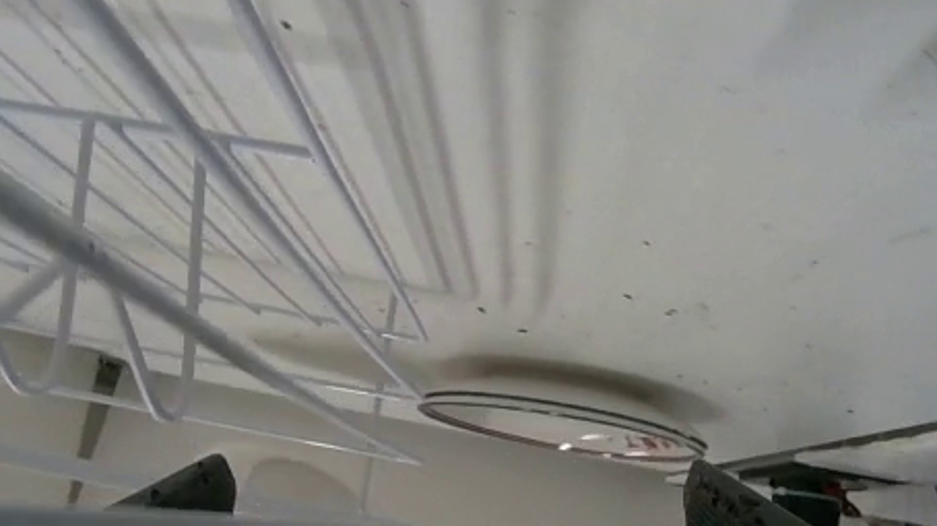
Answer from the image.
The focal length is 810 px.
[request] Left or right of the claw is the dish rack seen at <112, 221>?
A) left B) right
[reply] A
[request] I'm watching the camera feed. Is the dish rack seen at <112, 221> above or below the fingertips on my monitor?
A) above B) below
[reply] A
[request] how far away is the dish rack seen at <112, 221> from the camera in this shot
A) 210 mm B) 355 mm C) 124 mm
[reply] B
